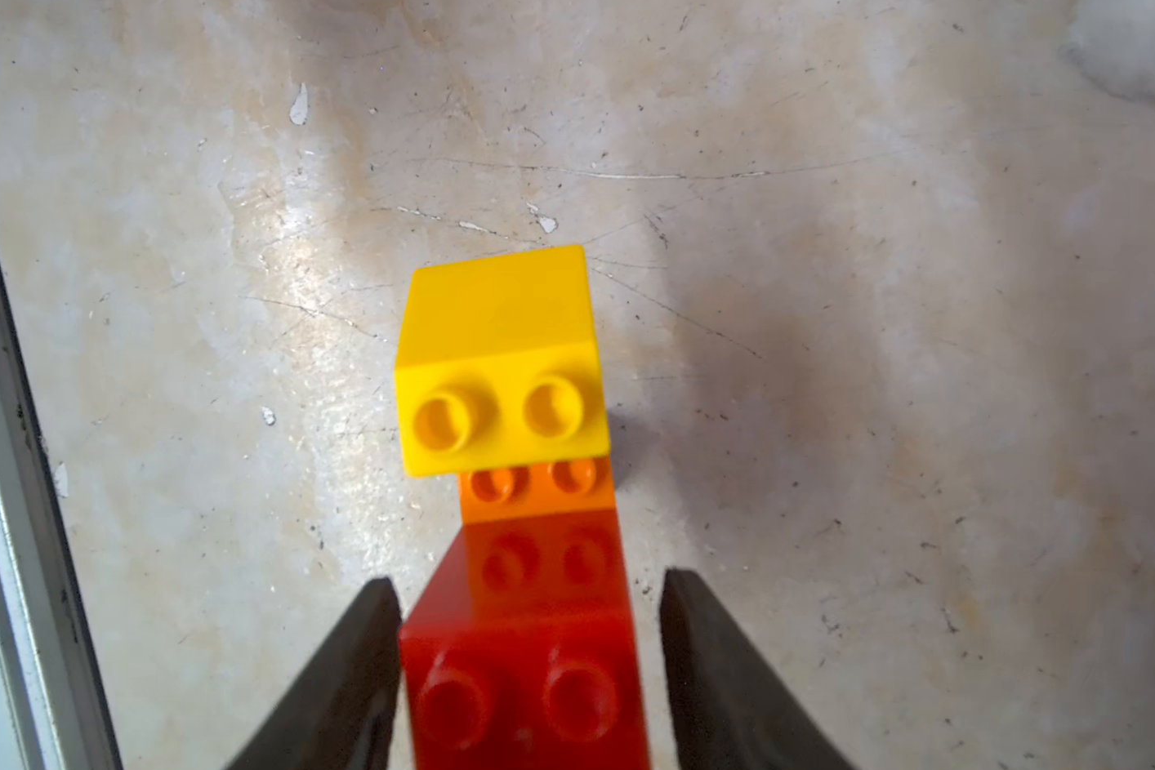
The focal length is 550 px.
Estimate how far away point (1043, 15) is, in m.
0.210
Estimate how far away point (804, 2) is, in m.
0.220
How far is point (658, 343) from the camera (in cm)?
22.2
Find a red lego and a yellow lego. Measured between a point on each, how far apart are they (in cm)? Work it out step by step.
Red lego: at (517, 631), depth ≈ 6.9 cm
Yellow lego: at (496, 359), depth ≈ 8.1 cm
Gap in the image plane ≈ 3.1 cm
Depth gap = 8.1 − 6.9 = 1.2 cm
Total distance = √(gap in the image plane² + depth gap²) = √(3.1² + 1.2²) = 3.3 cm
